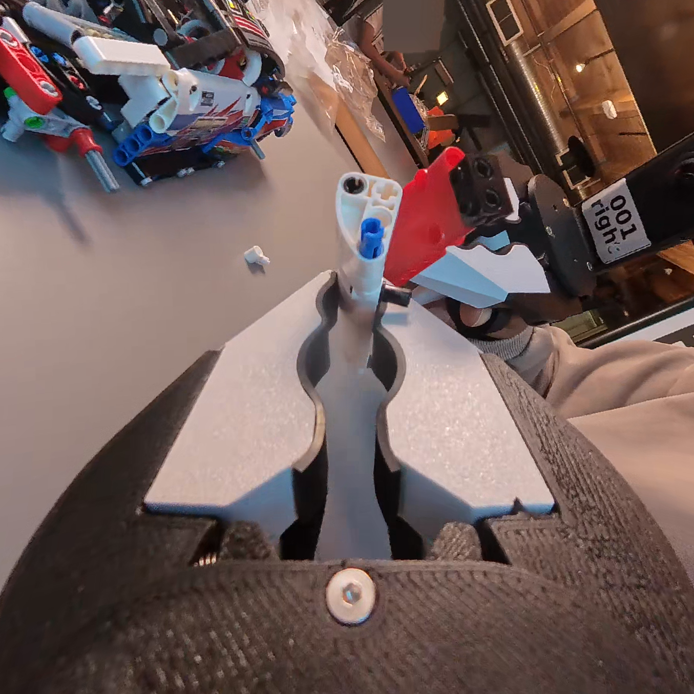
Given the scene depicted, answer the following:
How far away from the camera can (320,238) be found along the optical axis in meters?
0.36

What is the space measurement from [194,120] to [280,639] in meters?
0.20

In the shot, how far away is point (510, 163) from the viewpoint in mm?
215

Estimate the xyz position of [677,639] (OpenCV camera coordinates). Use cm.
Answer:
(4.0, 3.5, 5.3)

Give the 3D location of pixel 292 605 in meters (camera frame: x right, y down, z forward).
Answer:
(-0.007, 0.030, 0.052)

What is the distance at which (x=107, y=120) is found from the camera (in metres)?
0.17

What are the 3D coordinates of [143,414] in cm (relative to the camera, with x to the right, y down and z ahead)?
(-3.9, 1.2, 8.1)

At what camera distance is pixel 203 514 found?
2.60 inches

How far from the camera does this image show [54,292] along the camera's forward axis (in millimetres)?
128

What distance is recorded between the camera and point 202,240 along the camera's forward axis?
20.5 cm

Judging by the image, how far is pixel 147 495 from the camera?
0.223ft

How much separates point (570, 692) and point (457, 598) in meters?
0.01

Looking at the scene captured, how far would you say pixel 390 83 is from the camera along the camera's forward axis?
2.65 m

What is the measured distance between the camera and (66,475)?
4.38 inches
